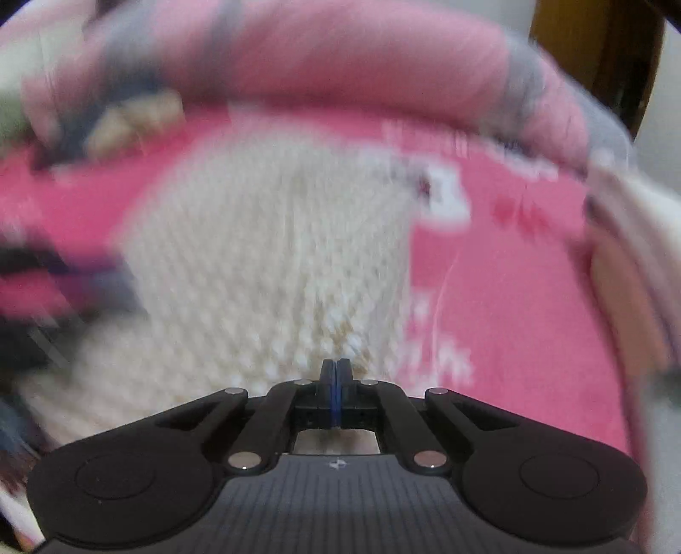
[INFO] Euclidean pixel (450, 266)–pixel (597, 212) (cm): 23.3
[INFO] pixel (450, 266) distance from viewpoint (cm): 30.8
[INFO] pixel (260, 28) camera depth (cm): 45.8
[INFO] farther item, pixel (597, 212) vs pixel (533, 79): pixel (533, 79)
[INFO] pixel (562, 186) to pixel (260, 28) dist (cm): 70.0
[INFO] measured depth of pixel (562, 186) (cm): 52.0
[INFO] distance camera to pixel (495, 40) (cm): 45.3
